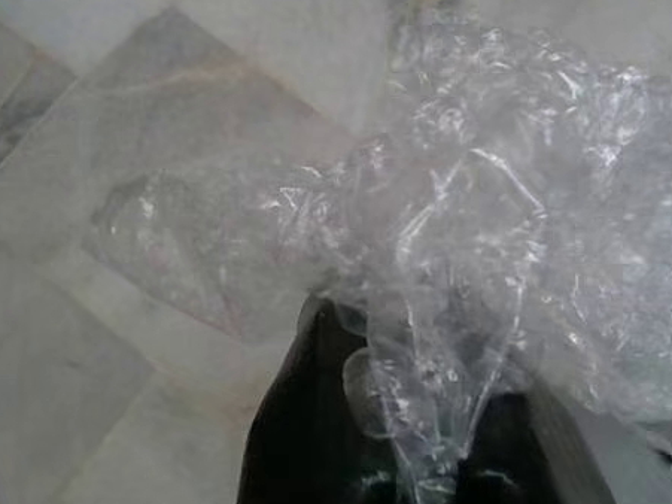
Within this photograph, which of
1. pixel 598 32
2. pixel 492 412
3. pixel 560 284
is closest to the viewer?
pixel 492 412

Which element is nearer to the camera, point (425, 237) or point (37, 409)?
point (425, 237)

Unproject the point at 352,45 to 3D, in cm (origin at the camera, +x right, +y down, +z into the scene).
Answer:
(1.8, -22.9, 66.3)

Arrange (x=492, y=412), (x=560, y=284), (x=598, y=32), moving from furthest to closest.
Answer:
(x=598, y=32)
(x=560, y=284)
(x=492, y=412)

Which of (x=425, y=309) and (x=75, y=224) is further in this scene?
(x=75, y=224)

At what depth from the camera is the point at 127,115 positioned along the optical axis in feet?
2.262

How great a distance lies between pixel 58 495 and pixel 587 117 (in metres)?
0.731

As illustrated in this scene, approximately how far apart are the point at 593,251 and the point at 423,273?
36mm

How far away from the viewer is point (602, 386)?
88 millimetres

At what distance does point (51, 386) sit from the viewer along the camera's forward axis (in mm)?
678

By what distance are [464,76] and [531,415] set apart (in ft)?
0.187

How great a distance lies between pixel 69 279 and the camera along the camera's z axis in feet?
2.257

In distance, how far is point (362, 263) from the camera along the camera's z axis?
75 mm

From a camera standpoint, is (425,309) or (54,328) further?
(54,328)

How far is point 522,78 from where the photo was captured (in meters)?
0.097

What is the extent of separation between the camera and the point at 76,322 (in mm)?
680

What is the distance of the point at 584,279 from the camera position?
90 mm

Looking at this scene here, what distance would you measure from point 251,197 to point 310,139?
1.878ft

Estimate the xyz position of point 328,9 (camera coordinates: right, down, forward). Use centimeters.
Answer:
(-0.9, -27.1, 66.7)

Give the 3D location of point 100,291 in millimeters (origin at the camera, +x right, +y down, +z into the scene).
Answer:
(-265, 44, 680)

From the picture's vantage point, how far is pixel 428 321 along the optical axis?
0.068 metres

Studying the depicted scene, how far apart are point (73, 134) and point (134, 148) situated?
0.258 ft
